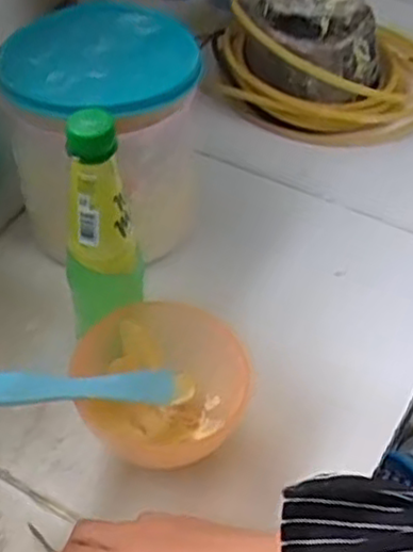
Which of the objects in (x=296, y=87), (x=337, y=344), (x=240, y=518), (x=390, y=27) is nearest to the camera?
(x=240, y=518)

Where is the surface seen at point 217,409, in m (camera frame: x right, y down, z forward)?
(0.008, 0.097, 0.537)

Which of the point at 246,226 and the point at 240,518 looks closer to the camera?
the point at 240,518

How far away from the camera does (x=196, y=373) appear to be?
54.8 cm

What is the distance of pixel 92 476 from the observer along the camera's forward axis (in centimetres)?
52.3

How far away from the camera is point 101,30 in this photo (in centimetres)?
64.7

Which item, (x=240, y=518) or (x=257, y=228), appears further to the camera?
(x=257, y=228)

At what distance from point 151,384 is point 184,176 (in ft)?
0.828

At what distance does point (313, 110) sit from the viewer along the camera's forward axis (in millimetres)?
779

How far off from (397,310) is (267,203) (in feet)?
0.521

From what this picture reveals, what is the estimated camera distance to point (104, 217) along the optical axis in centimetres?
48.1

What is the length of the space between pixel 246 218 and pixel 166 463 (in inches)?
12.03

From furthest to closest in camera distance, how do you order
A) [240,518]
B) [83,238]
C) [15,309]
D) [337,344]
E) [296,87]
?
[296,87], [337,344], [15,309], [240,518], [83,238]

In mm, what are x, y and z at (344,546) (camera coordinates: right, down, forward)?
(70, 138, 377)

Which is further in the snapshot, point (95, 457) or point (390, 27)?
point (390, 27)

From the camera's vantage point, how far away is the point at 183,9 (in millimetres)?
887

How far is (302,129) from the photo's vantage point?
31.39 inches

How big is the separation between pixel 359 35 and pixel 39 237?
1.254 feet

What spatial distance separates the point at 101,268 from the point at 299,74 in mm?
369

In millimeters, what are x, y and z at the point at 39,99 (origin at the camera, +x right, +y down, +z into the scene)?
(-126, -132, 563)

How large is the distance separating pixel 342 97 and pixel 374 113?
0.125 ft

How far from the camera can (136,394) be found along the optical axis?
1.656ft

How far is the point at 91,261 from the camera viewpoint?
0.502m
